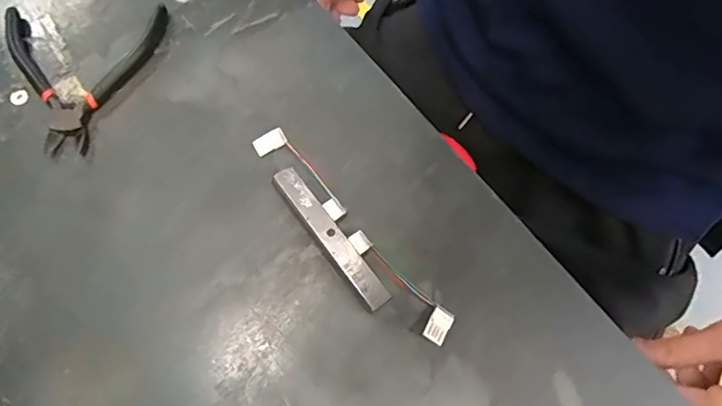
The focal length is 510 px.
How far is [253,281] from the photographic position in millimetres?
297

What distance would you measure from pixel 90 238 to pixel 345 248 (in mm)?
156

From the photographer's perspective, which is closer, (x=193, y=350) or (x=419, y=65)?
(x=193, y=350)

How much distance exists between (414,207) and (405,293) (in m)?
0.053

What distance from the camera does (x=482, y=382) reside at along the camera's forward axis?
0.282 m

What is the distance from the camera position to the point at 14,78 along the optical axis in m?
0.337

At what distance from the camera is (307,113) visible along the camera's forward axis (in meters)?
0.333

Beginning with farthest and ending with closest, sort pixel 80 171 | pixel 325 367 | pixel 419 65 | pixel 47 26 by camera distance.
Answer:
pixel 419 65 > pixel 47 26 > pixel 80 171 > pixel 325 367

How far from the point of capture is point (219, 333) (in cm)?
28.8

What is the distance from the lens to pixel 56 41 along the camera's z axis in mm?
353

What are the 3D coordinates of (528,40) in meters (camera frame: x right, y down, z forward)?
(0.134, -0.131, 0.417)

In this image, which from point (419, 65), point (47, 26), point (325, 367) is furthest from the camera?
point (419, 65)

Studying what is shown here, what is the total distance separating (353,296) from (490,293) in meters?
0.079

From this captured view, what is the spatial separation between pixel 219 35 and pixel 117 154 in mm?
108

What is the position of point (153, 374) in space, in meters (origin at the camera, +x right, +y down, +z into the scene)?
(-0.115, 0.095, 0.279)

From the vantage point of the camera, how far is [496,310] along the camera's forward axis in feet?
0.965

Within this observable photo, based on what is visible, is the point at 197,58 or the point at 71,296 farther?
the point at 197,58

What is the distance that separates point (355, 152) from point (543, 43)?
19.7cm

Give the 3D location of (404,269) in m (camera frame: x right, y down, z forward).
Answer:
(0.025, 0.039, 0.301)

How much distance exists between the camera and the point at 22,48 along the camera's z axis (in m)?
0.346

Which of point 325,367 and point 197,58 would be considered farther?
point 197,58

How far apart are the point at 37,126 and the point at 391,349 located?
10.40 inches

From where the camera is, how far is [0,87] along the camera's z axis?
0.335 metres
